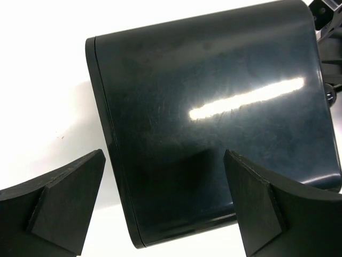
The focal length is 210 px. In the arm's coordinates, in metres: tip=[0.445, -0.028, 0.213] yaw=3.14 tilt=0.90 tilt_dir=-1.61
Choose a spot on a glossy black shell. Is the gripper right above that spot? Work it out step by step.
Glossy black shell: pixel (213, 118)
Going straight down, the gripper lands at: (163, 152)
Error right in the image ≈ 0.041 m
Error up in the image ≈ 0.027 m
Image right, in the arm's axes = (cos(yaw), sin(yaw)) = (cos(3.14), sin(3.14)) = (-1.000, 0.002)
Image up, in the arm's axes = (-sin(yaw), cos(yaw)) = (-0.002, -1.000)
Move = error right × image right + error up × image up = 0.041 × (-1.000, 0.002) + 0.027 × (-0.002, -1.000) = (-0.041, -0.027) m
New position = tip + move = (0.445, -0.028) + (-0.041, -0.027) = (0.404, -0.055) m
Distance to move = √((-0.041)² + (-0.027)²) = 0.049 m
Lined up (within 0.02 m)? 0.049 ≥ 0.02, so no
